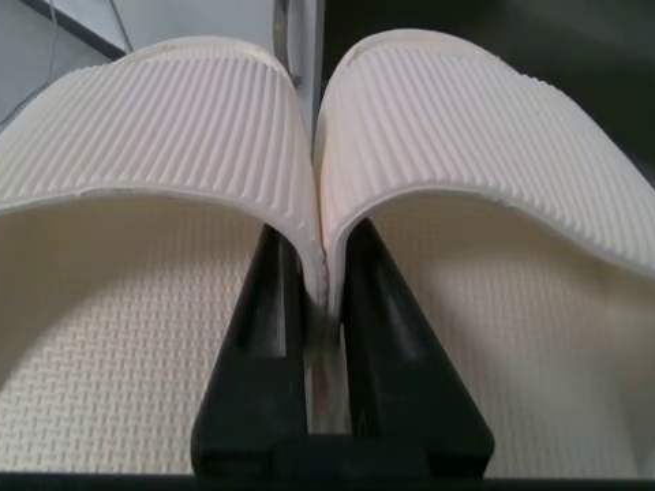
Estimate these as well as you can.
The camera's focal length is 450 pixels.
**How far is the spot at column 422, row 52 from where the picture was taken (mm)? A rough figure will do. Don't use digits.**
one hundred fifty-seven millimetres

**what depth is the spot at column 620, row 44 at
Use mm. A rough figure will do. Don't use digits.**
five hundred thirteen millimetres

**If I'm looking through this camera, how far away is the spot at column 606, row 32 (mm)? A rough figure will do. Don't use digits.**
five hundred fourteen millimetres

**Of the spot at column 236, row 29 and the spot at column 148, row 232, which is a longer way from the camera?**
the spot at column 236, row 29

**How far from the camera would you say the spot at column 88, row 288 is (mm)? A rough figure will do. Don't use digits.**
one hundred twenty-nine millimetres

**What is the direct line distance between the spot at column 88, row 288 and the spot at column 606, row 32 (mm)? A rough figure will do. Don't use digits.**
five hundred ninety-one millimetres

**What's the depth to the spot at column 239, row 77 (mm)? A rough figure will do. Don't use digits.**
one hundred forty millimetres

